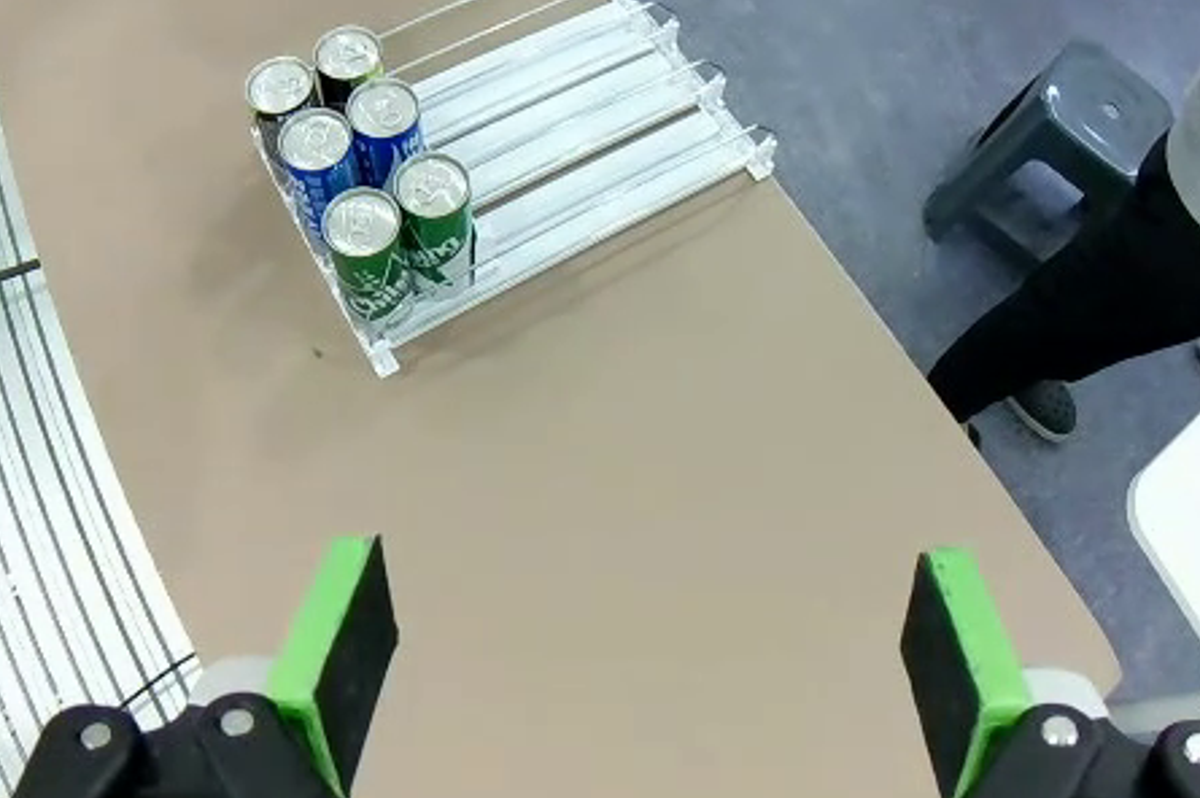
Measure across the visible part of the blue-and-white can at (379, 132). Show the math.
Real size: about 4.7 cm
Edge pixels: (353, 138), (420, 124)
Apparent size = sqrt((420 - 353)^2 + (138 - 124)^2) = 68 px
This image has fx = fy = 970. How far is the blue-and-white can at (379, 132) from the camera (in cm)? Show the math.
Depth = focal length * real size / apparent size = 970 * 4.7 / 68 = 67.0 cm
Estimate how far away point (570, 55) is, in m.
0.86
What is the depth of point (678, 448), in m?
0.72
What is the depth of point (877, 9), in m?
2.13
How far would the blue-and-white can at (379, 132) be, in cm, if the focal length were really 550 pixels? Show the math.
Depth = focal length * real size / apparent size = 550 * 4.7 / 68 = 38.0 cm
